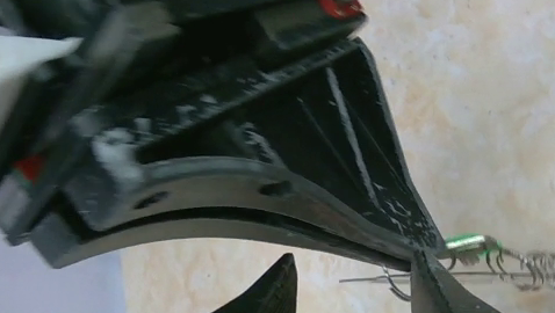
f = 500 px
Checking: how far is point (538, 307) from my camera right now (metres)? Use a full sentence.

In camera coordinates, point (538, 307) has a depth of 0.289 metres.

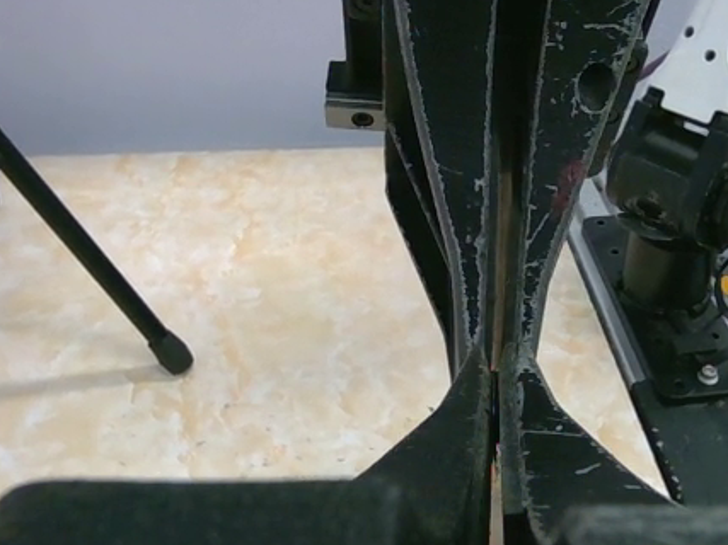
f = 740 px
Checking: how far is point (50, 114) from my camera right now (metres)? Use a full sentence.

In camera coordinates, point (50, 114) has a depth of 0.757 metres.

